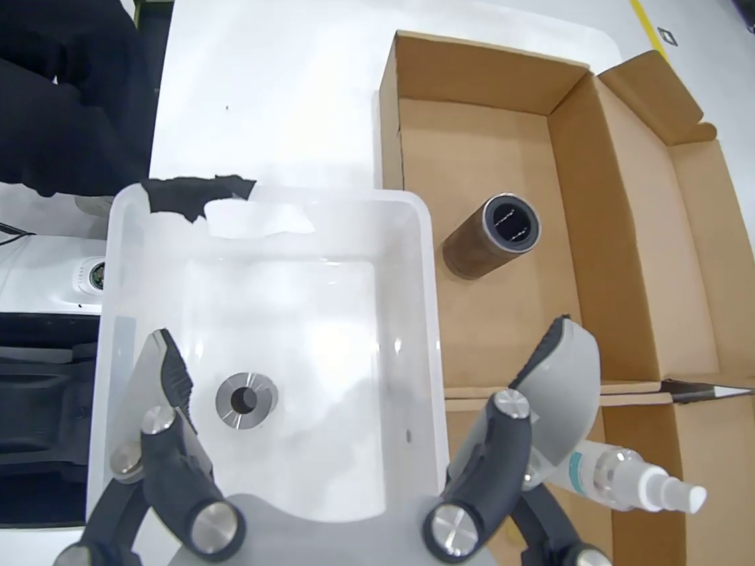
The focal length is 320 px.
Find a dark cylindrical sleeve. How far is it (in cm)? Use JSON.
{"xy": [493, 234], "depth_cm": 24.1}
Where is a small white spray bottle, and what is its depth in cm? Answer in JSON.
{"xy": [628, 482], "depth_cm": 17.8}
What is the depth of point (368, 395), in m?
0.277
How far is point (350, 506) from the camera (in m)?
0.257
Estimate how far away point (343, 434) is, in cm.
26.8
